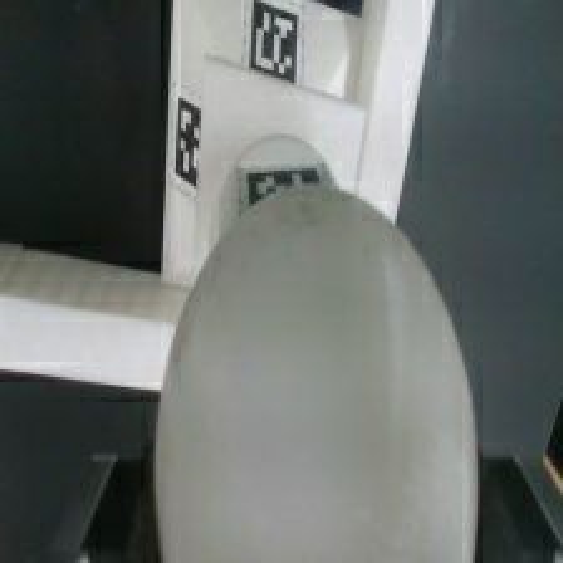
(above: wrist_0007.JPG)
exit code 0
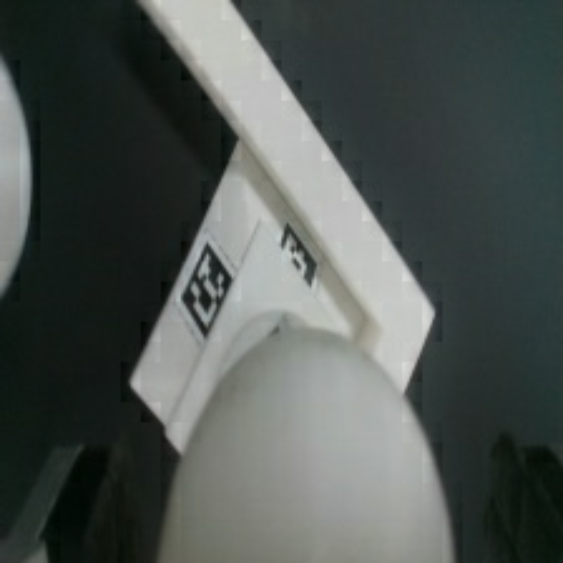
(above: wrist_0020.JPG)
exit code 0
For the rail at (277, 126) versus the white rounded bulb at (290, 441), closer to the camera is the white rounded bulb.
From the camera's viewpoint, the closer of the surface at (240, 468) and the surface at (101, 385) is the surface at (240, 468).
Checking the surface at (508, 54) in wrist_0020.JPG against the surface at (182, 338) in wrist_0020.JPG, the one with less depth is the surface at (182, 338) in wrist_0020.JPG.
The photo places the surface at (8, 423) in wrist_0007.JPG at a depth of 0.209 metres.
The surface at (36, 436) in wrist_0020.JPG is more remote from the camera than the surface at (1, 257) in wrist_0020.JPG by 0.028 metres.
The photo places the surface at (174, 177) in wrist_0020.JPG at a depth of 0.199 metres.
